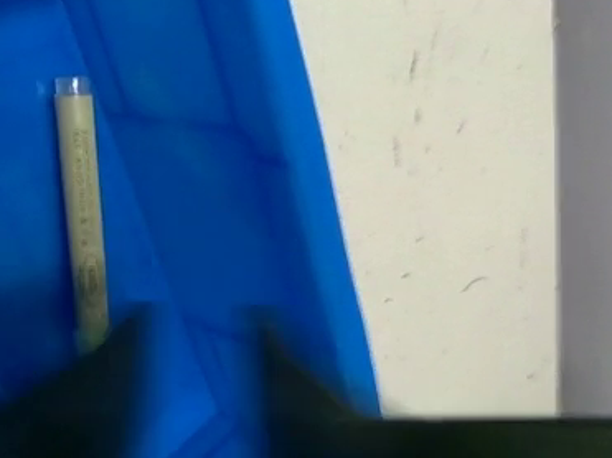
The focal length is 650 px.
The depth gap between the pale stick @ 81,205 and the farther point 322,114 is 0.09 m.
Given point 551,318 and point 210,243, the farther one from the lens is point 551,318.
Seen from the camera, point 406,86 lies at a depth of 0.33 m.
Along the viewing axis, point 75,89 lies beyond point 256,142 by 0.03 m.
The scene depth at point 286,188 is 0.17 m.
